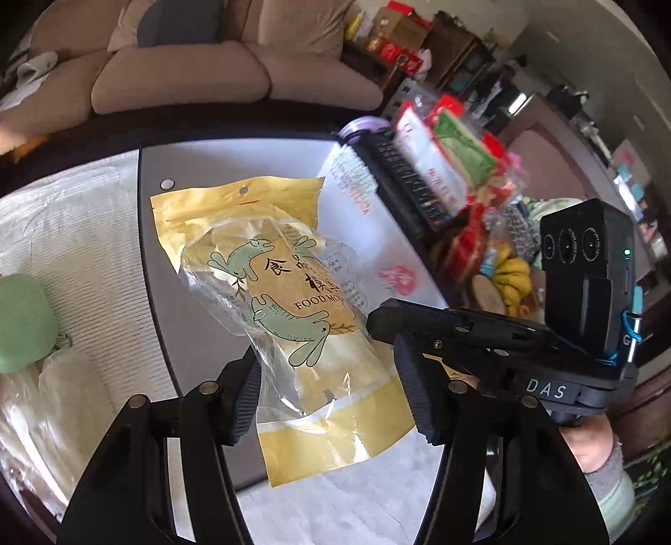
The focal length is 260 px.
estimated depth of pixel (398, 406): 12.3 cm
pixel (459, 71) range from camera: 157.6 cm
distance pixel (281, 411) to pixel (171, 139): 29.1 cm
pixel (468, 284) depth from viewpoint: 32.6 cm
pixel (381, 425) camera distance: 11.9 cm
pixel (294, 248) depth value: 15.1 cm
